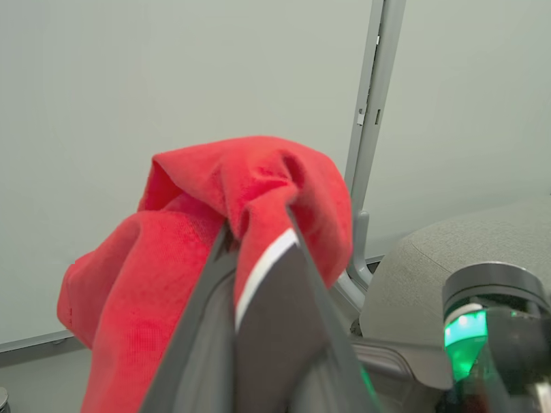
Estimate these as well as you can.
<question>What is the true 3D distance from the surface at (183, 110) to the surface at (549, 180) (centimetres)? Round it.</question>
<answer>132cm</answer>
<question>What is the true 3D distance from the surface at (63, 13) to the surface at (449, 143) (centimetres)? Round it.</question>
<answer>89cm</answer>
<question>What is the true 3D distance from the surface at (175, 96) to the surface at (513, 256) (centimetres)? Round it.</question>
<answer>57cm</answer>
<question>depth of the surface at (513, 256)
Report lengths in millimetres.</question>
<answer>500mm</answer>
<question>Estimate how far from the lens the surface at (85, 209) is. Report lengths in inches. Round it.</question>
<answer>21in</answer>
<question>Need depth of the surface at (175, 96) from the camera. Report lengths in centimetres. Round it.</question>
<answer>53cm</answer>
